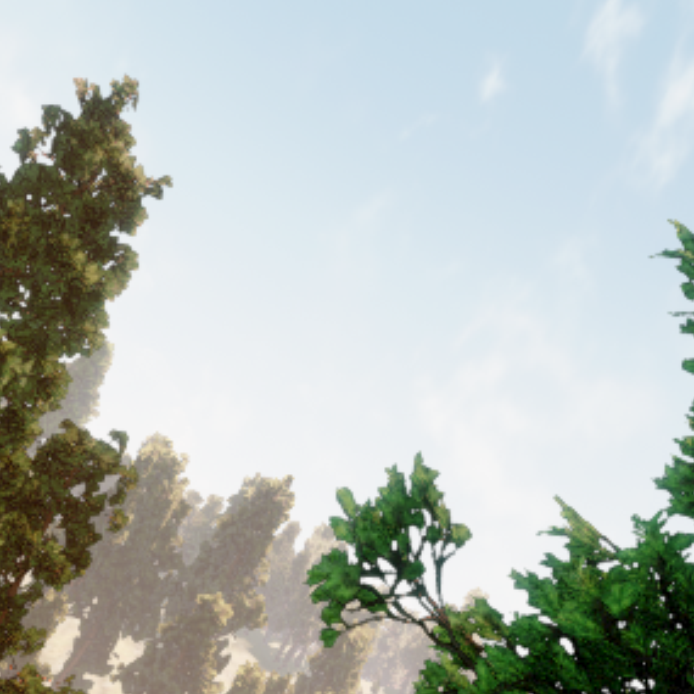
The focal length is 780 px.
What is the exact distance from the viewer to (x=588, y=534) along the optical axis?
18.3 feet

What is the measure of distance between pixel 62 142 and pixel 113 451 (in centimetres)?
1443

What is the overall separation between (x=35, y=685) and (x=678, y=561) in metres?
34.6

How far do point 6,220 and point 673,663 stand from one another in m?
35.3

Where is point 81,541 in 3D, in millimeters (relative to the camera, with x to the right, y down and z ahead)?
(-12692, 9390, 35370)

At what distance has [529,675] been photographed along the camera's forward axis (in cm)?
324

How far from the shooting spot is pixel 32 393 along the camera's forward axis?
35.4 meters

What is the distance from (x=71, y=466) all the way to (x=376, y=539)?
1346 inches

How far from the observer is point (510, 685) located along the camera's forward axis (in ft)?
10.3

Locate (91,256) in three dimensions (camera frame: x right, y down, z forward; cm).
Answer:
(-1283, -423, 3855)

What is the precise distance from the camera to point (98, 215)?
34.9 metres

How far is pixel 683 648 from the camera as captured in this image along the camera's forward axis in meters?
2.99

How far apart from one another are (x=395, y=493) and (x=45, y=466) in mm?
34561

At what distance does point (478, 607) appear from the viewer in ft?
15.6

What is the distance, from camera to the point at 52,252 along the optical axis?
33062 mm

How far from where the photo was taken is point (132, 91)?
3720 cm

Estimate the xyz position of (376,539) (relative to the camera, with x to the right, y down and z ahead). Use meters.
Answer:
(0.14, 1.02, 3.99)
